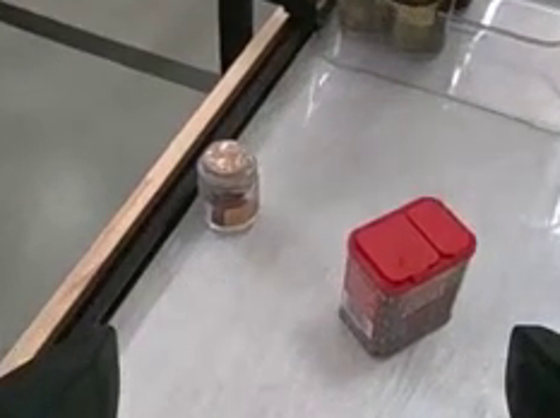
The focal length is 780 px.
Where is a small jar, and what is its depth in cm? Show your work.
Pixel: (227, 164)
Opposite edges: (198, 186), (258, 186)
Span in pixels = 258 - 198 = 60 px
Physical span ~ 4.0 cm
Depth = focal length * physical span / span in pixels = 780 * 4.0 / 60 = 52.0 cm
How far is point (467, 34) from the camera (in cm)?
66.4
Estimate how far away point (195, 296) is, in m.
0.521
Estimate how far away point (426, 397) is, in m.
0.472
